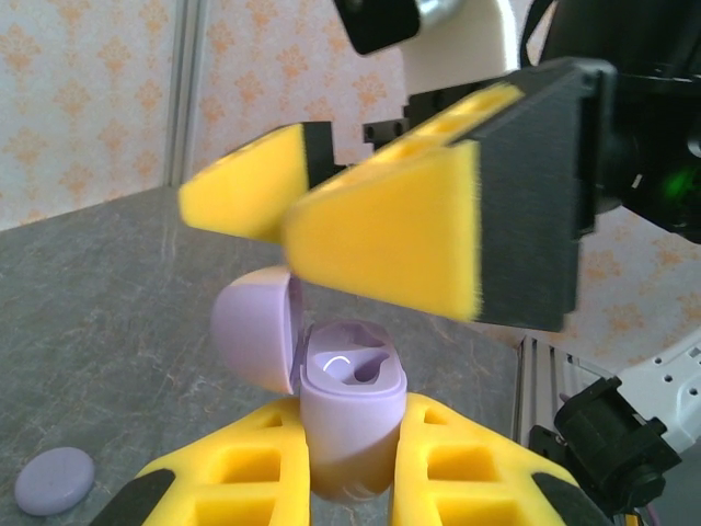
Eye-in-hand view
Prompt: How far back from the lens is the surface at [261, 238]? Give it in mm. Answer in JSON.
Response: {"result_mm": 185}

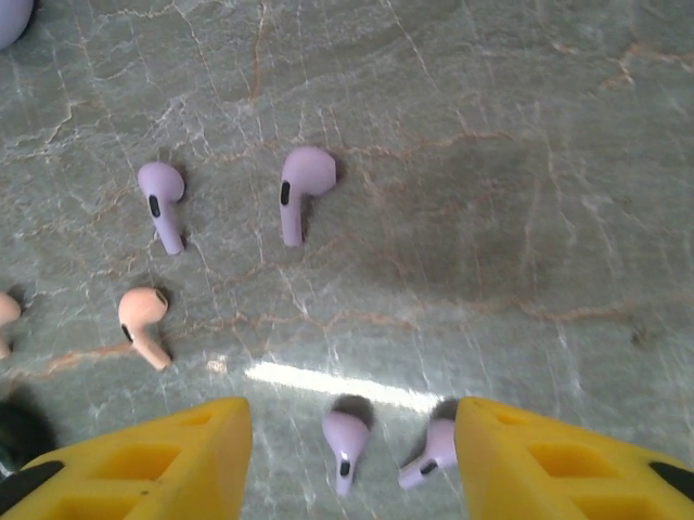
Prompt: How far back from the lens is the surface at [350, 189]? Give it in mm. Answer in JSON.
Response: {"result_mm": 136}

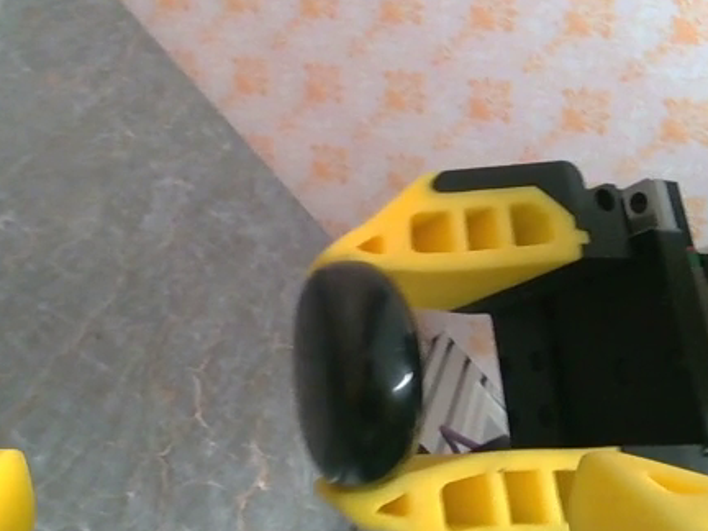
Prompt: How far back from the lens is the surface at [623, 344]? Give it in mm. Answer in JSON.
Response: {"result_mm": 174}

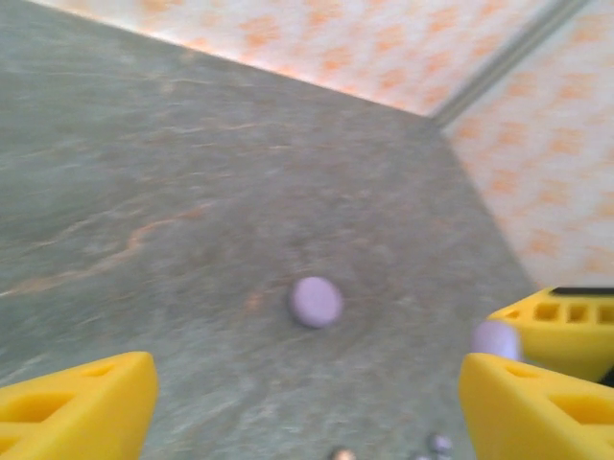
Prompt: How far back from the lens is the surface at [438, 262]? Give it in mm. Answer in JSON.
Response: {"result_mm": 537}

